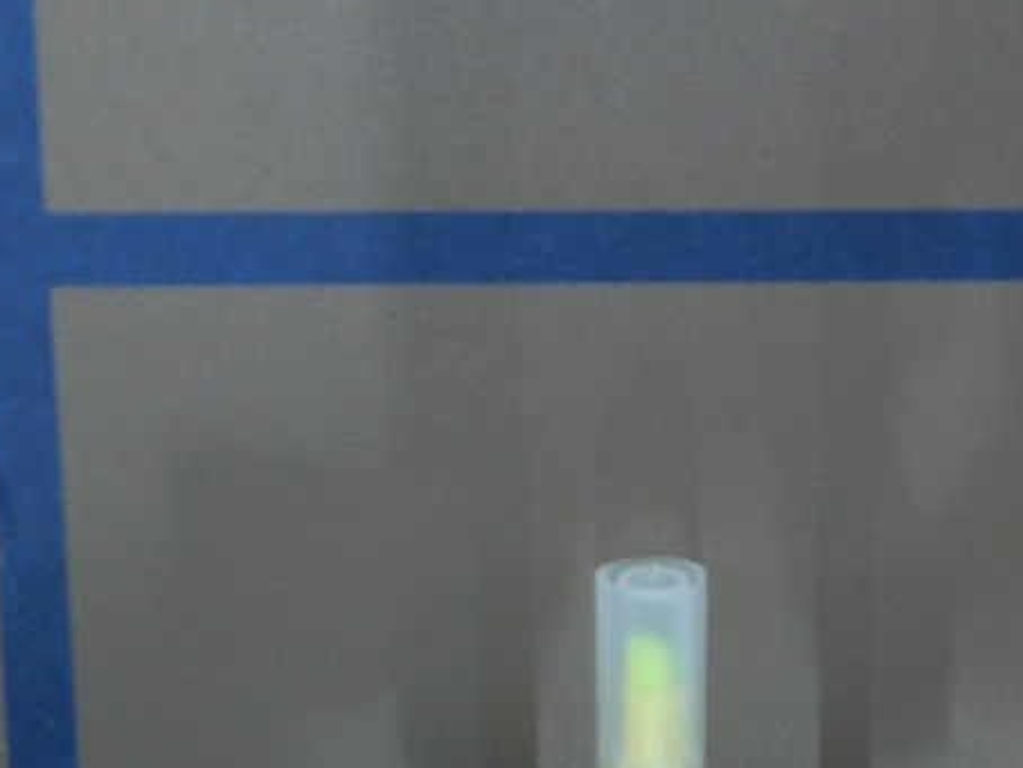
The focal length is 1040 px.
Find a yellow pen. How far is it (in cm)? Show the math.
Pixel: (647, 600)
Endpoints: (598, 719), (704, 719)
Size in pixels = 704 - 598 = 106 px
Physical size ≈ 1.5 cm
Distance = focal length · physical size / size in pixels = 1040 · 1.5 / 106 = 14.7 cm
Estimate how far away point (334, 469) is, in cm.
14.8
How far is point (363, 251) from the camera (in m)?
0.14
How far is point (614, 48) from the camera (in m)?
0.14
